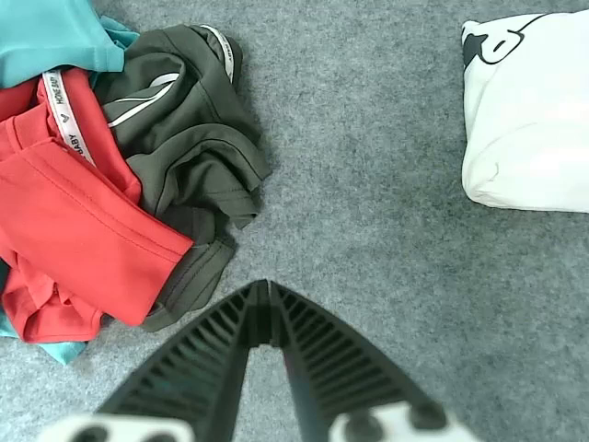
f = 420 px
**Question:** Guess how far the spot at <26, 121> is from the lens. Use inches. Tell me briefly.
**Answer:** 8.4 inches.

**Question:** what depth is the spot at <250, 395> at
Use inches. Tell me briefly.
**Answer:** Roughly 10.9 inches from the viewpoint.

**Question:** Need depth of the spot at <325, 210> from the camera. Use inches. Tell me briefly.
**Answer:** Its depth is about 10.7 inches.

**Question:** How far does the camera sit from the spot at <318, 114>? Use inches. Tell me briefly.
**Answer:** Somewhere near 10.7 inches.

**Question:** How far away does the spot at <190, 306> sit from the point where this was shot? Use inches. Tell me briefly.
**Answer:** The depth is 10.5 inches.

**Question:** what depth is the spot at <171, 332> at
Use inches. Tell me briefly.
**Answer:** Depth: 10.9 inches.

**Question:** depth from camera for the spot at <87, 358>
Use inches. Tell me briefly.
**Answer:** The camera is 11.1 inches from the spot at <87, 358>.

